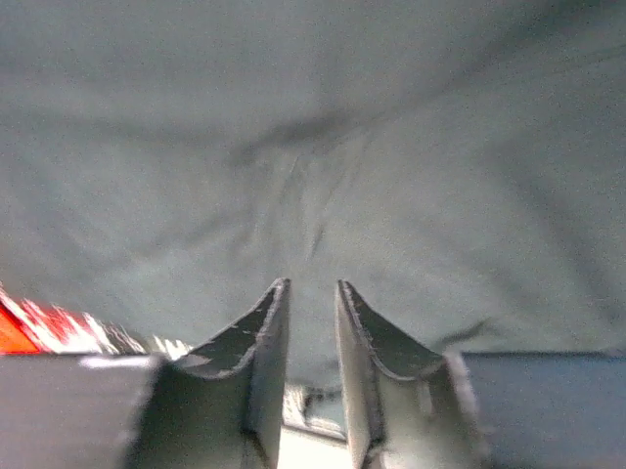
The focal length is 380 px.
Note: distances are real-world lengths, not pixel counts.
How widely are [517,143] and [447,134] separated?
0.031 meters

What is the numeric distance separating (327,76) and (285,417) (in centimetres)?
36.9

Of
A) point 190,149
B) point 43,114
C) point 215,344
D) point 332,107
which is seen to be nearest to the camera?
point 215,344

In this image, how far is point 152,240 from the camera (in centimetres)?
30.3

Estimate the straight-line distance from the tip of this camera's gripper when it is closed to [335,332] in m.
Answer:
0.163

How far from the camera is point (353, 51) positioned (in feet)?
0.564

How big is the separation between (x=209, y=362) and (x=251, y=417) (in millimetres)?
14

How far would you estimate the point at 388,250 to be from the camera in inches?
9.24

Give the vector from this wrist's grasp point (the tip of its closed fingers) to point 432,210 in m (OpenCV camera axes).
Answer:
(0.065, -0.035, 0.059)

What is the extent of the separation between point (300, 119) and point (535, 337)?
7.74 inches

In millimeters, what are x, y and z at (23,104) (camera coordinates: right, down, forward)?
(-198, -91, 256)

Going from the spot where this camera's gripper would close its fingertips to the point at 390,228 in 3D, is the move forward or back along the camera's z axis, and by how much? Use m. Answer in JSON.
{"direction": "forward", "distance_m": 0.075}

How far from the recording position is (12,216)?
0.349 meters

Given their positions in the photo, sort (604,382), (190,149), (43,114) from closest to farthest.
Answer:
(604,382)
(190,149)
(43,114)

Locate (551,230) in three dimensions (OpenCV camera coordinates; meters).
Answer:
(0.119, -0.004, 0.193)

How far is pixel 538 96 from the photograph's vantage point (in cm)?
15.9

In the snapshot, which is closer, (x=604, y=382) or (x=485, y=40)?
(x=604, y=382)

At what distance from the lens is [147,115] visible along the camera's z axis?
0.753ft

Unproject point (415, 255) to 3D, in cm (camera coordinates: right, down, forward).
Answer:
(5.9, 1.0, 23.0)

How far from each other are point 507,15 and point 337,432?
0.395 m

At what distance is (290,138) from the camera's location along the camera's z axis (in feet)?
0.685

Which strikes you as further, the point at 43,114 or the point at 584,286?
the point at 43,114

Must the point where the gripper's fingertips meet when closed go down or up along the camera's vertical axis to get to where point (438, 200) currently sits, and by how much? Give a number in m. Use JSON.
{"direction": "up", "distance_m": 0.040}

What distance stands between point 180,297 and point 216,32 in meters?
0.230

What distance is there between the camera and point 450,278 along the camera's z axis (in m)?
0.233

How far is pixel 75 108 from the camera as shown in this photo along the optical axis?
245mm
